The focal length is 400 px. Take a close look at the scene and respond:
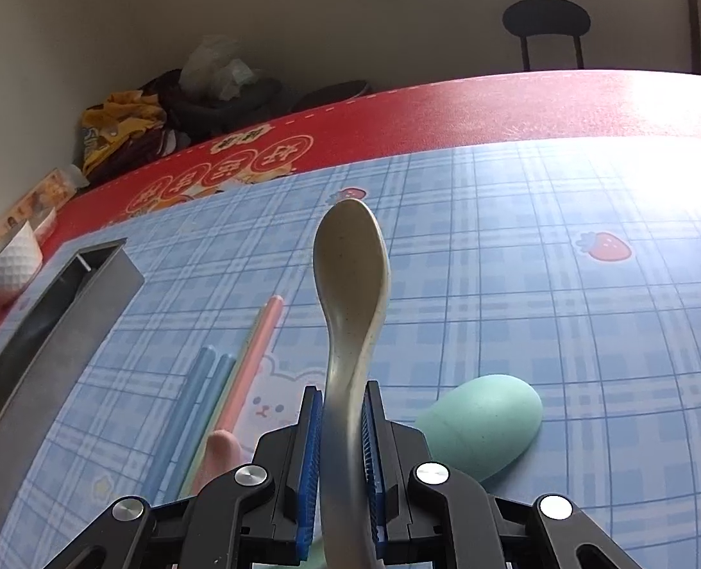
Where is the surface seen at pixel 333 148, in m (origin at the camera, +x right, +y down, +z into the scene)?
(-0.015, -0.131, 0.367)

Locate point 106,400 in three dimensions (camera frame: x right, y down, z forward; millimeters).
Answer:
(-154, 72, 209)

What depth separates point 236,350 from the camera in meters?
0.21

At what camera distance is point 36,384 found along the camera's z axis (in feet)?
0.65

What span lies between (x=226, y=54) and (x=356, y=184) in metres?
0.93

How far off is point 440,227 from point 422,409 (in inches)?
4.63

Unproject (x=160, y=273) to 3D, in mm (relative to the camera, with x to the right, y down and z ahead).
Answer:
(-156, -10, 300)

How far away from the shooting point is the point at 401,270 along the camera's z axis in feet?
0.69

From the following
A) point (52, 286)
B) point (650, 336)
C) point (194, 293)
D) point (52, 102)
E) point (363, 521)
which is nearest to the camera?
point (363, 521)

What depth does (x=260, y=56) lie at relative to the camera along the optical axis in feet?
3.58

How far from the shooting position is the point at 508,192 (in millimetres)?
233

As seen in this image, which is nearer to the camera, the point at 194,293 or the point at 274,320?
the point at 274,320

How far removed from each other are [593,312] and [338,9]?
115.0 cm

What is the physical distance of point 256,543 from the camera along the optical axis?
2.32 inches

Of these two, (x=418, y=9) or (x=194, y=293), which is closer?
(x=194, y=293)

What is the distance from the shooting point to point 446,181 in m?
0.26

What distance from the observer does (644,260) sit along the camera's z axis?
6.32 inches

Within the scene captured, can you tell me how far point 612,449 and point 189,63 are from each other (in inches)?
48.75

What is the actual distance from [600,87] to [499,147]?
192mm

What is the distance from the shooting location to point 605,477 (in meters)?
0.10

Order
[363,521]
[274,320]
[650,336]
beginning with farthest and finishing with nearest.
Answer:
[274,320] → [650,336] → [363,521]

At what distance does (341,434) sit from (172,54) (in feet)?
4.78

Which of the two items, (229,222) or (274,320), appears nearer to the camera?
(274,320)
